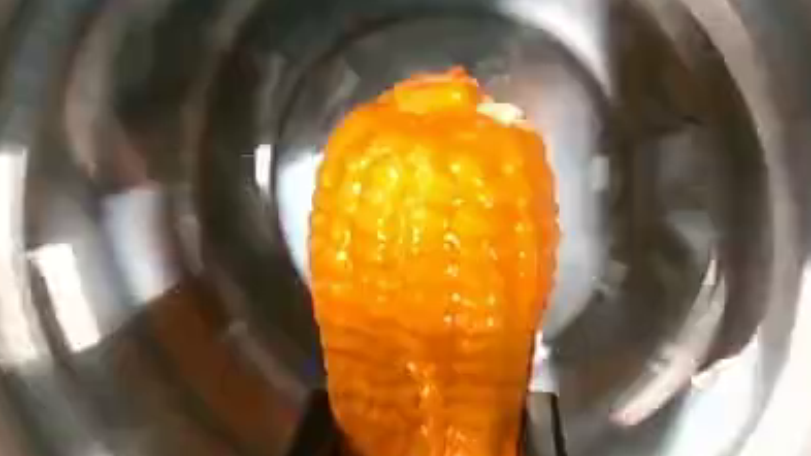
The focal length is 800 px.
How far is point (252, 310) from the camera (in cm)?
28.5
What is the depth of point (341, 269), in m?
0.131
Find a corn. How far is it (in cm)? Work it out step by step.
Location: (430, 250)
Edge pixels: (320, 353), (533, 353)
Size in pixels = 533 − 320 = 213 px
Physical size ≈ 3.6 cm
Depth = focal length × physical size / size in pixels = 800 × 3.6 / 213 = 13.5 cm
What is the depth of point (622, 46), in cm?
26.9
